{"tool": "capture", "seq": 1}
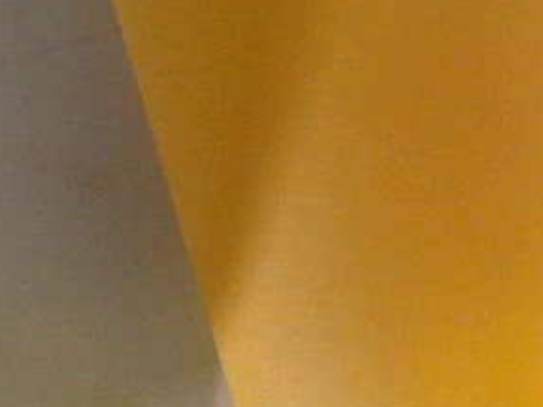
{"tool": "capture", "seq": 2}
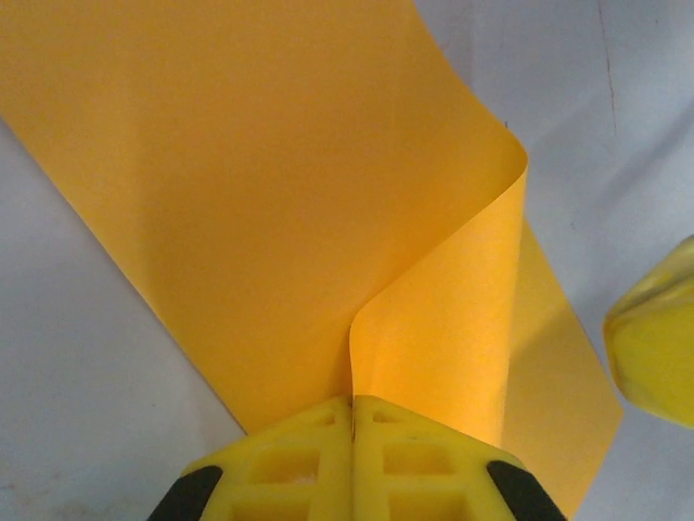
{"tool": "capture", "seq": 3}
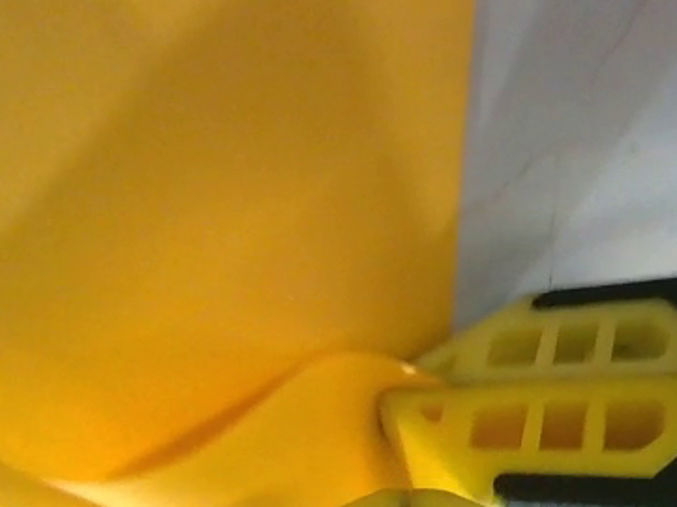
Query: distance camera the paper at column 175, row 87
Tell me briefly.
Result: 0.108 meters from the camera.
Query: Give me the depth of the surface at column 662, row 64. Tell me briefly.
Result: 0.198 meters.
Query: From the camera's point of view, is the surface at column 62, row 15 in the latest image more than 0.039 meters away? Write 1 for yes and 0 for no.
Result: 1
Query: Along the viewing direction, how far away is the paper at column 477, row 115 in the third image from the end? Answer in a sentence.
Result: The paper at column 477, row 115 in the third image from the end sits about 0.082 meters away.
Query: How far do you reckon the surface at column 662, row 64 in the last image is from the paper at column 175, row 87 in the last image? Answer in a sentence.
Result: The distance is about 0.148 meters.
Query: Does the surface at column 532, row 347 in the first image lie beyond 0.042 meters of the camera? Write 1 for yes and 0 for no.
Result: 1
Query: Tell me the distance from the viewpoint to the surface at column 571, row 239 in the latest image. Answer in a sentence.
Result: Its depth is about 0.189 meters.
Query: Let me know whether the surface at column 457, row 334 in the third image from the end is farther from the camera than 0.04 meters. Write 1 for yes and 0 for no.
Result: 1
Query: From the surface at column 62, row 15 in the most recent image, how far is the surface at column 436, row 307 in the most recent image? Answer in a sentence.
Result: I get 0.094 meters.
